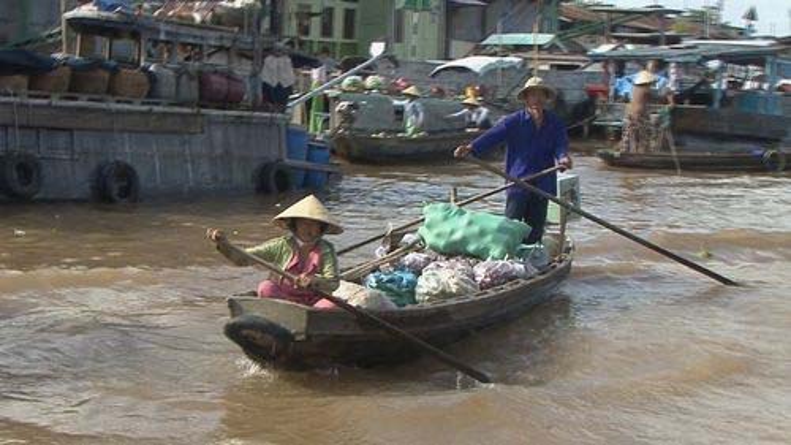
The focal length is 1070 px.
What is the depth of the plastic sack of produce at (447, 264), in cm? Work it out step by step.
Edge pixels: (422, 270), (473, 274)
Physical size ≈ 36.7 cm
Size in pixels = √((473 - 422)² + (274 - 270)²) = 51 px
Distance = focal length · physical size / size in pixels = 1070 · 36.7 / 51 = 770.0 cm
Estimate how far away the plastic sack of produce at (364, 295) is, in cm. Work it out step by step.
Edge pixels: (335, 289), (396, 306)
Physical size ≈ 37.3 cm
Size in pixels = √((396 - 335)² + (306 - 289)²) = 63 px
Distance = focal length · physical size / size in pixels = 1070 · 37.3 / 63 = 633.5 cm
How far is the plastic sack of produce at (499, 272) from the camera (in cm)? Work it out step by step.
Edge pixels: (474, 279), (524, 264)
Physical size ≈ 37.2 cm
Size in pixels = √((524 - 474)² + (279 - 264)²) = 52 px
Distance = focal length · physical size / size in pixels = 1070 · 37.2 / 52 = 765.5 cm
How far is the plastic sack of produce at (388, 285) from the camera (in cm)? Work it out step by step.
Edge pixels: (365, 284), (416, 284)
Physical size ≈ 34.3 cm
Size in pixels = 416 - 365 = 51 px
Distance = focal length · physical size / size in pixels = 1070 · 34.3 / 51 = 719.6 cm
